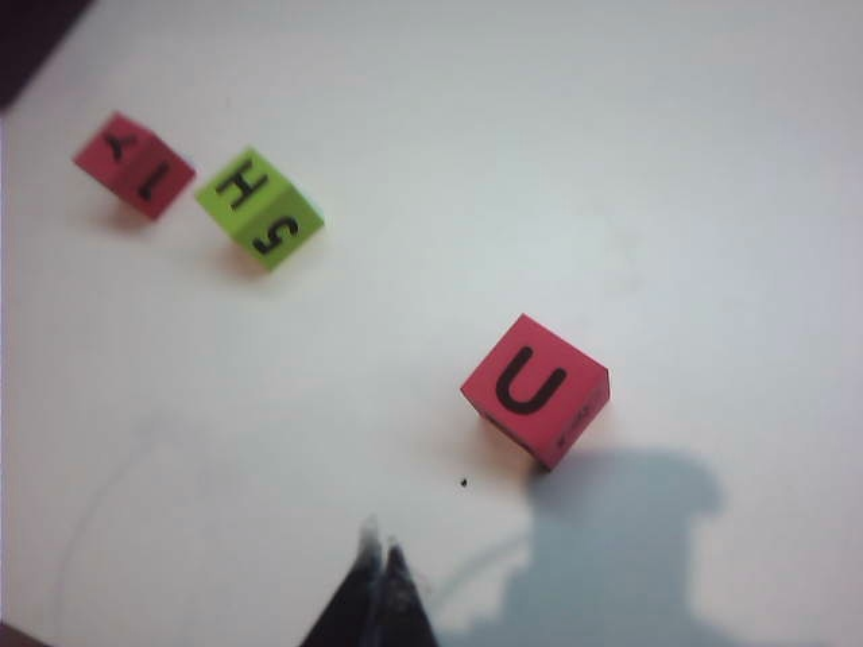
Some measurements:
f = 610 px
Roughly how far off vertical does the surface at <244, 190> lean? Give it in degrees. 90 deg.
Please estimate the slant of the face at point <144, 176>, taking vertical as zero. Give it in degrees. 2 deg.
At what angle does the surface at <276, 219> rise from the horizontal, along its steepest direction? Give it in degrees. 89 deg.
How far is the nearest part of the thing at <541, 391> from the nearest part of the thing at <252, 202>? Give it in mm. 172 millimetres.
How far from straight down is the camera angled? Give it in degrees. 29 deg.
